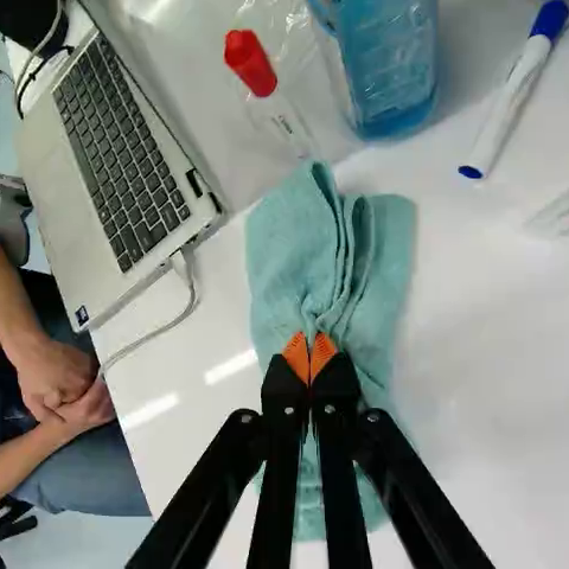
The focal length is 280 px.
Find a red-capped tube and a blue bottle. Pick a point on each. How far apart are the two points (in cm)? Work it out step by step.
Red-capped tube: at (250, 64), depth ≈ 13.2 cm
Blue bottle: at (390, 72), depth ≈ 15.7 cm
Gap in the image plane ≈ 7.5 cm
Depth gap = 15.7 - 13.2 = 2.5 cm
Straight-line distance = √(gap in the image plane² + depth gap²) = √(7.5² + 2.5²) = 7.9 cm
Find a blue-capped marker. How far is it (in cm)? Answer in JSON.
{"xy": [513, 101], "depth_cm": 17.9}
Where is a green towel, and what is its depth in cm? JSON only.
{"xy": [277, 261], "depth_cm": 19.1}
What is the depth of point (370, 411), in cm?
13.1
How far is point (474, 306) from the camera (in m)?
0.19
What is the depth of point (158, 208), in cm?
27.8
